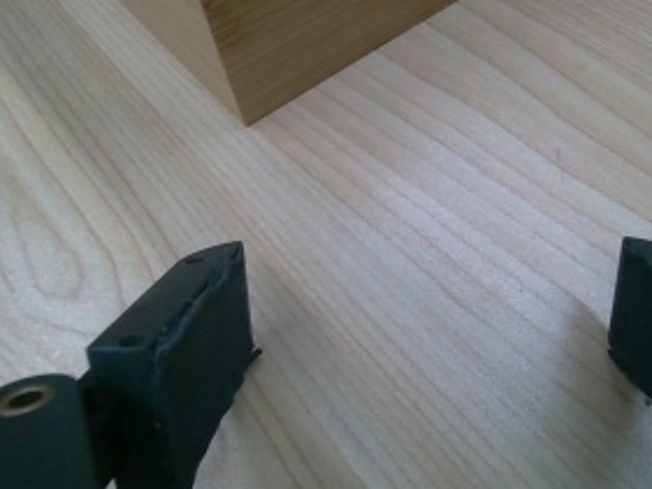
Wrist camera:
Find the real distance, not the image one, between the surface at [8, 86] and the wooden box located at [293, 15]. I need it in inches.
3.4
I'm trying to figure out how much farther back the surface at [8, 86] is than the surface at [256, 68]. Any idea (inches)?
1.1
How far is the wooden box located at [293, 15] from where the picture was taken (inches)?
4.6
How distant is the surface at [172, 202] from the surface at [49, 209] (inches)?
1.1
What distance separates the surface at [172, 202] from the camera (inches)?
4.9
How far off is the surface at [472, 235] from whoever took this picture (inches)?
4.4
Tell me how far into the scene the surface at [49, 209] sits, measured from the camera. I need it in inches.
5.0
